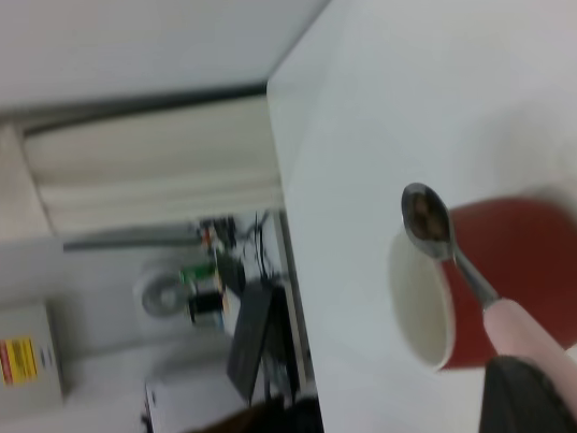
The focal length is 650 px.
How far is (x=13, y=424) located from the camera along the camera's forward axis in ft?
8.753

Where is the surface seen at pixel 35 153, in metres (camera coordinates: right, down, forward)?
(-0.340, -0.085, 0.894)

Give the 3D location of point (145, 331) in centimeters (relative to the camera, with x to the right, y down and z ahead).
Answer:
(-60.2, 48.6, 276.9)

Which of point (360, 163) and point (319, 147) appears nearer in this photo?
point (360, 163)

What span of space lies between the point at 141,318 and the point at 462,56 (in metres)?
2.507

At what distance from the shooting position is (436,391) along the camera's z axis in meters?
0.561

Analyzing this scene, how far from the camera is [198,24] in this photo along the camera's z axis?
672 millimetres

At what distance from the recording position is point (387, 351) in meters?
0.661

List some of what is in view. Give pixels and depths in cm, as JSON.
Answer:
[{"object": "spoon", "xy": [427, 219], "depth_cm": 21.7}]

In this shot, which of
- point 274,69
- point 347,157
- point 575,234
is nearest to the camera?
point 575,234

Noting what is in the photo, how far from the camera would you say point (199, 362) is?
9.248ft

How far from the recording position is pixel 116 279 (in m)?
2.747

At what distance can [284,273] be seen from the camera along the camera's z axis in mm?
1440

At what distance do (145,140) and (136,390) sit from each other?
2.079 m

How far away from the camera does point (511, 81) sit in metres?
0.383

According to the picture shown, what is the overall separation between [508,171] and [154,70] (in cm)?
52.7

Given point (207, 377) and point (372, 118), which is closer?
point (372, 118)

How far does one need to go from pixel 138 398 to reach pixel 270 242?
1.551 meters
